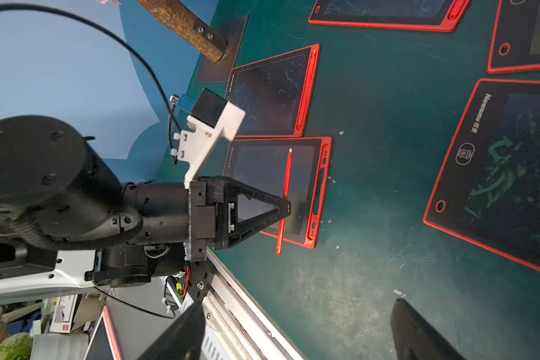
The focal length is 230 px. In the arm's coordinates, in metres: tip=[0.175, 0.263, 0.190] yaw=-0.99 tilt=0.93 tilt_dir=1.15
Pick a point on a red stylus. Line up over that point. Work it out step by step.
Red stylus: at (289, 162)
Where the gripper would land: (395, 282)
Offset right in the image ≈ -0.135 m
Offset up in the image ≈ 0.154 m
Image right, in the arm's axes = (cos(yaw), sin(yaw)) = (cos(-0.99), sin(-0.99)) = (0.549, -0.836)
Image up, in the arm's axes = (-sin(yaw), cos(yaw)) = (0.836, 0.549)
Move = offset right × image right + offset up × image up = -0.135 × (0.549, -0.836) + 0.154 × (0.836, 0.549) = (0.055, 0.197) m
Target = tip + move = (0.175, 0.263) + (0.055, 0.197) = (0.230, 0.460) m
Length of the move = √(0.055² + 0.197²) = 0.205 m
Lined up to begin with (within 0.02 m)? 0.205 ≥ 0.02, so no
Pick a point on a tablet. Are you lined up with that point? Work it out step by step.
Tablet: at (524, 193)
Where the gripper would land: (395, 282)
Offset right in the image ≈ 0.112 m
Offset up in the image ≈ 0.072 m
Image right, in the arm's axes = (cos(yaw), sin(yaw)) = (cos(-0.99), sin(-0.99)) = (0.549, -0.836)
Image up, in the arm's axes = (-sin(yaw), cos(yaw)) = (0.836, 0.549)
Move = offset right × image right + offset up × image up = 0.112 × (0.549, -0.836) + 0.072 × (0.836, 0.549) = (0.122, -0.054) m
Target = tip + move = (0.175, 0.263) + (0.122, -0.054) = (0.297, 0.209) m
Length of the move = √(0.122² + (-0.054)²) = 0.133 m
Lined up (within 0.02 m)? 0.133 ≥ 0.02, so no
